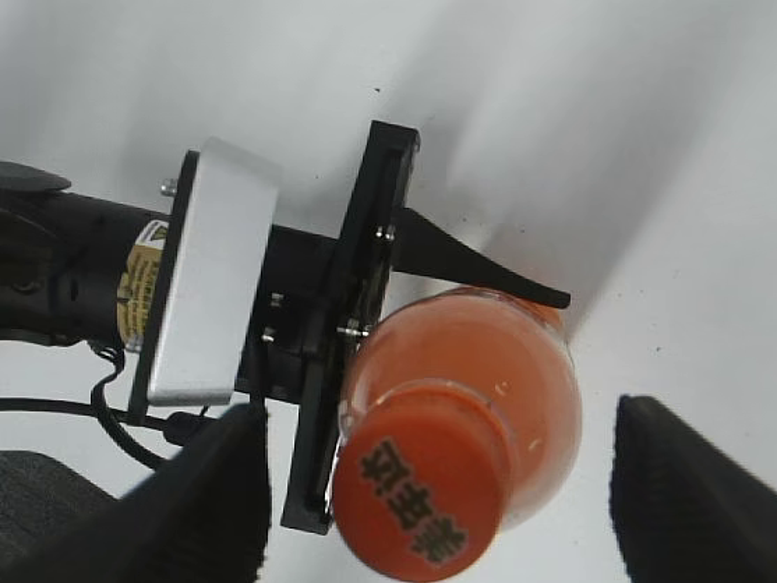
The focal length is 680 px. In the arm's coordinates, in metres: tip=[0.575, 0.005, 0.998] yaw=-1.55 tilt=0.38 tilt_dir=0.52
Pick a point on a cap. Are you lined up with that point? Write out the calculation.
Cap: at (420, 487)
Going straight down, the gripper lands at: (443, 452)
Gap right in the picture ≈ -0.001 m
Gap up in the picture ≈ -0.002 m
Picture right, in the arm's axes = (cos(yaw), sin(yaw)) = (cos(-1.55), sin(-1.55)) = (0.021, -1.000)
Picture up, in the arm's axes = (-sin(yaw), cos(yaw)) = (1.000, 0.021)
Move = gap right · picture right + gap up · picture up = -0.001 · (0.021, -1.000) + (-0.002) · (1.000, 0.021) = (-0.002, 0.001) m
Goal = tip + move = (0.575, 0.005) + (-0.002, 0.001) = (0.573, 0.006) m
Distance to move = √((-0.002)² + 0.001²) = 0.002 m
Lined up (within 0.02 m)? 0.002 < 0.02, so yes
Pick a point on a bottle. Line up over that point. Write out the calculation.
Bottle: at (461, 407)
Going straight down, the gripper lands at: (443, 452)
Gap right in the picture ≈ 0.004 m
Gap up in the picture ≈ 0.009 m
Picture right, in the arm's axes = (cos(yaw), sin(yaw)) = (cos(-1.55), sin(-1.55)) = (0.021, -1.000)
Picture up, in the arm's axes = (-sin(yaw), cos(yaw)) = (1.000, 0.021)
Move = gap right · picture right + gap up · picture up = 0.004 · (0.021, -1.000) + 0.009 · (1.000, 0.021) = (0.009, -0.004) m
Goal = tip + move = (0.575, 0.005) + (0.009, -0.004) = (0.584, 0.001) m
Distance to move = √(0.009² + (-0.004)²) = 0.010 m
Lined up already (within 0.02 m)? 0.010 < 0.02, so yes
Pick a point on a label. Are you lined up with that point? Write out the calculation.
Label: at (144, 261)
Going straight down, the gripper lands at: (443, 452)
Gap right in the picture ≈ -0.128 m
Gap up in the picture ≈ 0.031 m
Picture right, in the arm's axes = (cos(yaw), sin(yaw)) = (cos(-1.55), sin(-1.55)) = (0.021, -1.000)
Picture up, in the arm's axes = (-sin(yaw), cos(yaw)) = (1.000, 0.021)
Move = gap right · picture right + gap up · picture up = -0.128 · (0.021, -1.000) + 0.031 · (1.000, 0.021) = (0.028, 0.129) m
Goal = tip + move = (0.575, 0.005) + (0.028, 0.129) = (0.603, 0.134) m
Distance to move = √(0.028² + 0.129²) = 0.132 m
Lined up (within 0.02 m)? 0.132 ≥ 0.02, so no
